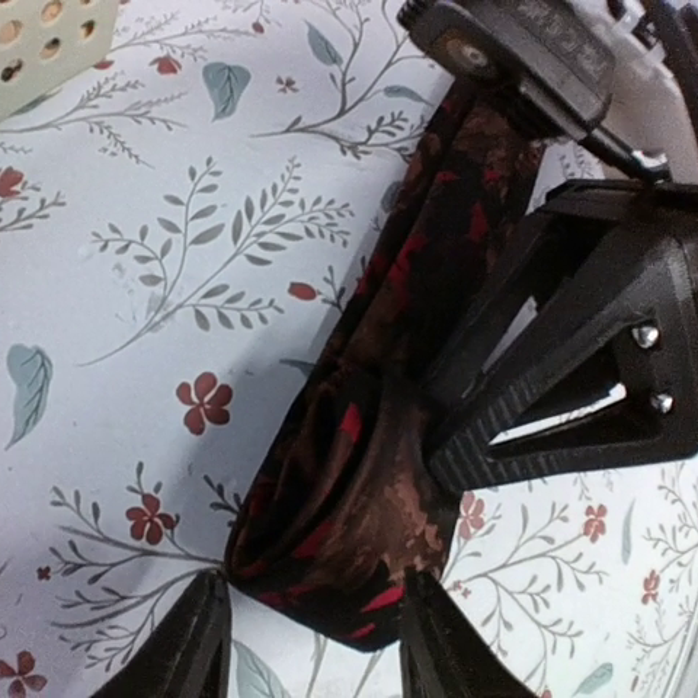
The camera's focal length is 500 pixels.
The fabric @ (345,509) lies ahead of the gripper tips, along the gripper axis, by 1.6 centimetres.
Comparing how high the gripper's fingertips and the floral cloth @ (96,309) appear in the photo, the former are lower.
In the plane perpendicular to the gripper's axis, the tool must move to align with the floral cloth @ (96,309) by 6.2 centimetres to the left and 3.9 centimetres up.
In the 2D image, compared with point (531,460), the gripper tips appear lower.
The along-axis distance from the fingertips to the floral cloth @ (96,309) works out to 5.9 centimetres.
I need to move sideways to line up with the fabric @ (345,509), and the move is 0.6 centimetres to the right.
